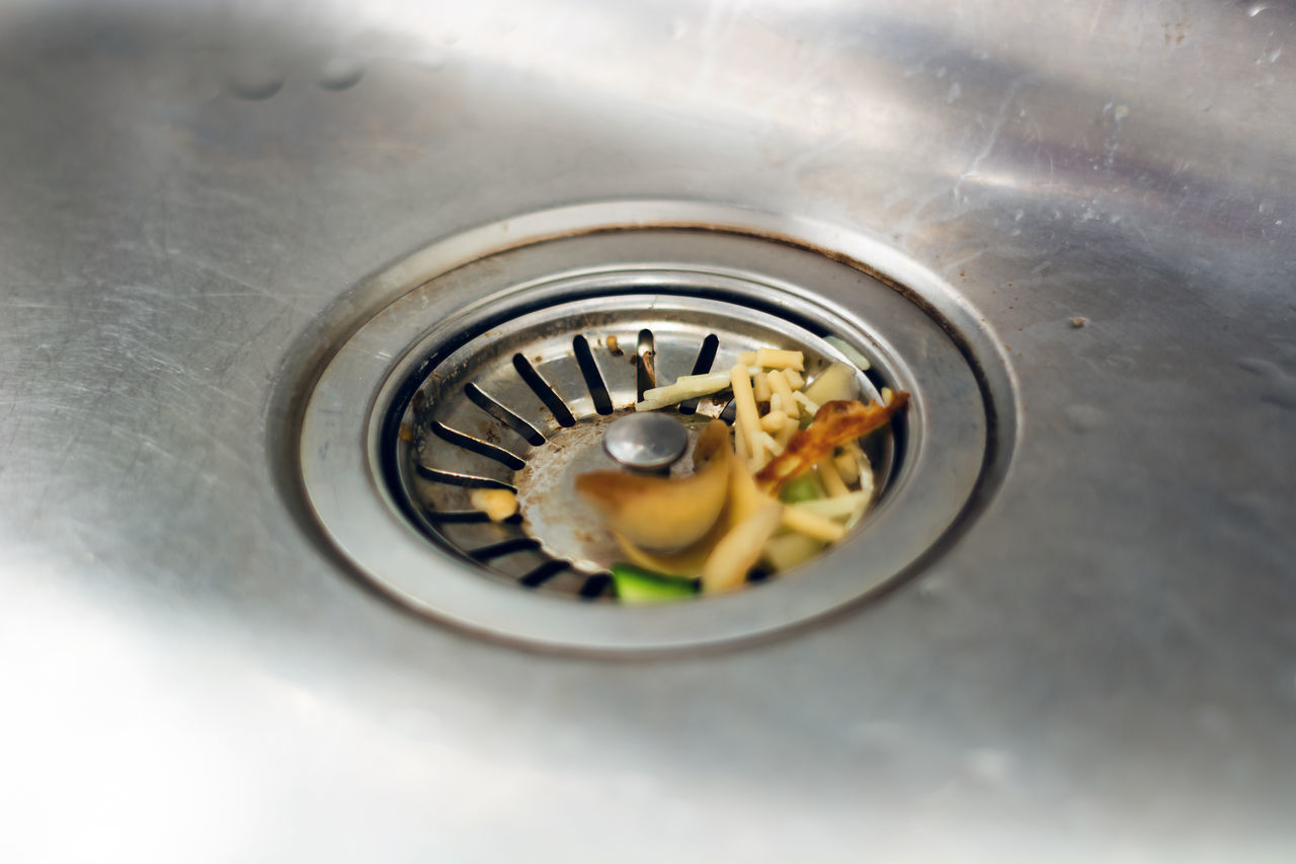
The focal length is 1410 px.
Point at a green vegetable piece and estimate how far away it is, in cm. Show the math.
Location: (649, 585)
Endpoints: (612, 580), (698, 591)
Span in pixels = sqrt((698 - 612)**2 + (591 - 580)**2) = 87 px
Physical span ~ 1.3 cm
Distance from the camera = focal length * physical span / span in pixels = 1410 * 1.3 / 87 = 21.1 cm
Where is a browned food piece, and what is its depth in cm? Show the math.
Location: (827, 438)
Endpoints: (755, 481), (902, 391)
Span in pixels = sqrt((902 - 755)**2 + (481 - 391)**2) = 172 px
Physical span ~ 2.7 cm
Distance from the camera = focal length * physical span / span in pixels = 1410 * 2.7 / 172 = 22.1 cm
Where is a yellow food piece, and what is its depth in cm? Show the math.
Location: (746, 410)
Endpoints: (736, 366), (761, 463)
Span in pixels = sqrt((761 - 736)**2 + (463 - 366)**2) = 100 px
Physical span ~ 1.7 cm
Distance from the camera = focal length * physical span / span in pixels = 1410 * 1.7 / 100 = 24.0 cm
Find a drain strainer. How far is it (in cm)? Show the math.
Location: (584, 370)
Endpoints: (305, 453), (984, 391)
Span in pixels = sqrt((984 - 305)**2 + (453 - 391)**2) = 682 px
Physical span ~ 11.5 cm
Distance from the camera = focal length * physical span / span in pixels = 1410 * 11.5 / 682 = 23.8 cm
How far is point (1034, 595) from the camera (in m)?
0.193
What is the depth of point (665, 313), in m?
0.256
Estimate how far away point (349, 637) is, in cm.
19.3
